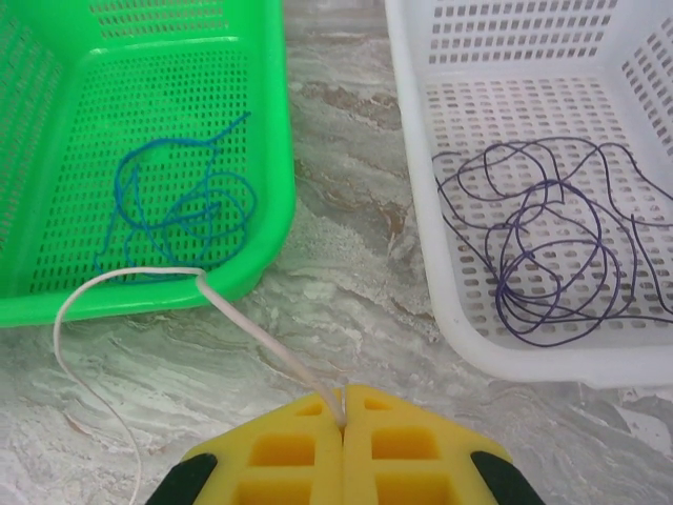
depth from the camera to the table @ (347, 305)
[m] 0.304 m
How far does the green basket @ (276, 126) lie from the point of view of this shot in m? 0.255 m
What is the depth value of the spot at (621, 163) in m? 0.348 m
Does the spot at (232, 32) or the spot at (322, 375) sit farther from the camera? the spot at (232, 32)
